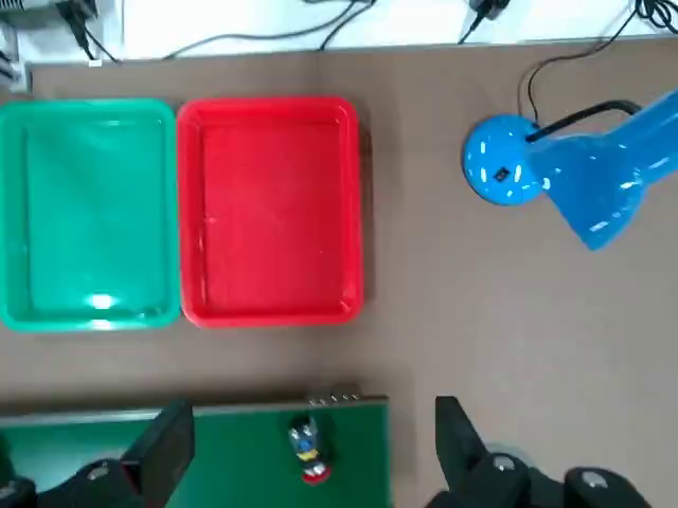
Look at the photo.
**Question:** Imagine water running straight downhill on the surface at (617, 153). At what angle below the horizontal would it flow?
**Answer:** Approx. 22°

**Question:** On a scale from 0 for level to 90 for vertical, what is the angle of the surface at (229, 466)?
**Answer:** Approx. 1°

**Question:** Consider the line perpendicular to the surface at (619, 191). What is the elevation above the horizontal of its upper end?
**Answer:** Approx. 77°

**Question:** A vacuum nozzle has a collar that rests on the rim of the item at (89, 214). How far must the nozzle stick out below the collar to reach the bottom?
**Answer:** Approx. 0.031 m

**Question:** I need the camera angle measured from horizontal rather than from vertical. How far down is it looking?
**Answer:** Approx. 88°

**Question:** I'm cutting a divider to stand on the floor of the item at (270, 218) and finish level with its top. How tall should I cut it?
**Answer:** Approx. 0.031 m

